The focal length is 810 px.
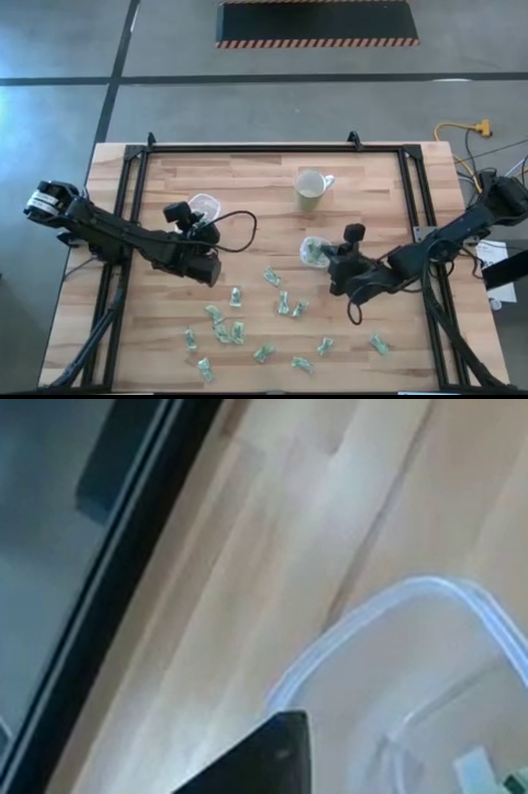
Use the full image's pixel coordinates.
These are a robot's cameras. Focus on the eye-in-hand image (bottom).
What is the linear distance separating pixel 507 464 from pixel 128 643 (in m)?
0.213

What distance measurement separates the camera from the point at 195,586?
37.1 centimetres

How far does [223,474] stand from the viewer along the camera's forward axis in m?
0.379

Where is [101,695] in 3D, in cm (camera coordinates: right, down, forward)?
(-7.8, 4.9, 40.8)

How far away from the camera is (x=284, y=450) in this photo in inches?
13.71

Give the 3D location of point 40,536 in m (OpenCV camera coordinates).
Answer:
(-0.620, -0.169, 2.389)

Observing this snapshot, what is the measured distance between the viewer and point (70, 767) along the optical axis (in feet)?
1.346

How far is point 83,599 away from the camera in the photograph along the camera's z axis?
0.410 m

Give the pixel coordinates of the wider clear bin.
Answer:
(401, 762)

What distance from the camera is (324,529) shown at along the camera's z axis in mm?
316

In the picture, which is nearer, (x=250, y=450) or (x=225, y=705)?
(x=225, y=705)

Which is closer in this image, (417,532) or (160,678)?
(417,532)

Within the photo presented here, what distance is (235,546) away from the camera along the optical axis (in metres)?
0.356

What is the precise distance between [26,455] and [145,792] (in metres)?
2.389

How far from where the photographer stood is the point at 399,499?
0.290 meters

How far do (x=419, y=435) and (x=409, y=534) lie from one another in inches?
1.53

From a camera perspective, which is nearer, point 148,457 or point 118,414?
point 148,457

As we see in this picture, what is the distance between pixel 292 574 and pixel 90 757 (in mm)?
148
